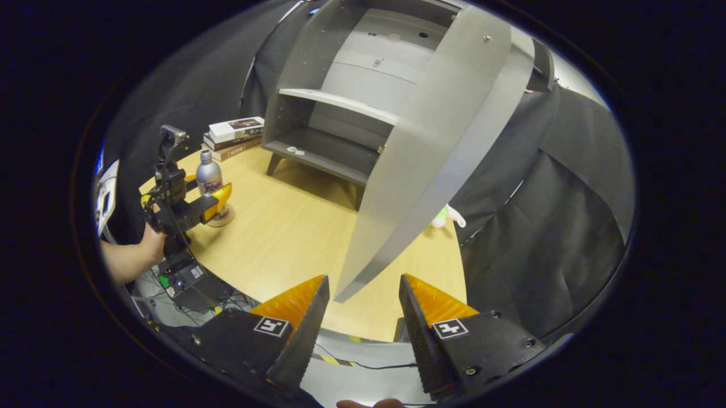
<question>How far off is the spot at pixel 250,114 from the spot at pixel 383,101 in inches?</question>
<answer>26.0 inches</answer>
<question>Looking at this photo, is the spot at pixel 250,114 or the spot at pixel 316,93 farther from where the picture was taken?</question>
<answer>the spot at pixel 250,114</answer>
<question>Could you check which is nearer to the camera, the spot at pixel 475,269 or the spot at pixel 383,101?</question>
<answer>the spot at pixel 383,101</answer>
